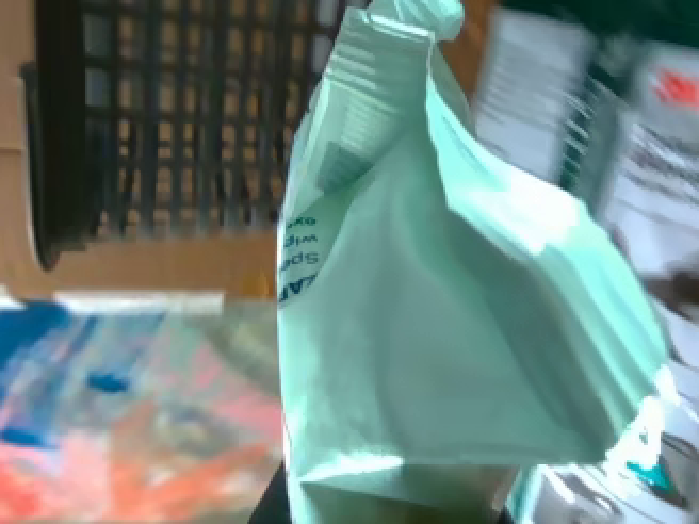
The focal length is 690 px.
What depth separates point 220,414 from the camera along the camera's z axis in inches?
44.67

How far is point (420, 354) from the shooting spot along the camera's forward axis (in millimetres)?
72

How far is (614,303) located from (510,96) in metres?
0.18

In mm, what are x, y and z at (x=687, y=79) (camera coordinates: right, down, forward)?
(93, -50, 185)

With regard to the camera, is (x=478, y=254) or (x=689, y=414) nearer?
(x=478, y=254)

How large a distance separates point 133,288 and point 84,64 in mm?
572

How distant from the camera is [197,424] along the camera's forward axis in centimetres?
113.4

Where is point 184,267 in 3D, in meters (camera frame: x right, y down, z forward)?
(-0.236, 0.007, 1.003)

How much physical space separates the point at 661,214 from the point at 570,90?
5.0 cm

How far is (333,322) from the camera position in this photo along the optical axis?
7.7 cm

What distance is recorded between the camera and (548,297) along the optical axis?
72mm

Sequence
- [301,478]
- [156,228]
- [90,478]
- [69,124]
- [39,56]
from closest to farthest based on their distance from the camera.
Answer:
1. [301,478]
2. [39,56]
3. [69,124]
4. [156,228]
5. [90,478]

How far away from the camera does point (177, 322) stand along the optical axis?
104.4 centimetres

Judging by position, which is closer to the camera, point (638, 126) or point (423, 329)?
point (423, 329)

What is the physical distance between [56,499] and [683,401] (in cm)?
114.9

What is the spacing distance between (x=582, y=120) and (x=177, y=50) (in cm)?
35.2

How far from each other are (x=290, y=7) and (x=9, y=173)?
562 mm

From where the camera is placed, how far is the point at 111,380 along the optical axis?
1064mm

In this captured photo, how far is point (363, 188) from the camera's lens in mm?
89

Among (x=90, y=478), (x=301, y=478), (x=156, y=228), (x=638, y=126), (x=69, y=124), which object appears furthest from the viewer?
(x=90, y=478)

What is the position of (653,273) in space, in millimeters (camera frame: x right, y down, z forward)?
(90, 3, 201)

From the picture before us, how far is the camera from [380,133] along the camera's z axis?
3.58 inches

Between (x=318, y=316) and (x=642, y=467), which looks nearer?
(x=318, y=316)
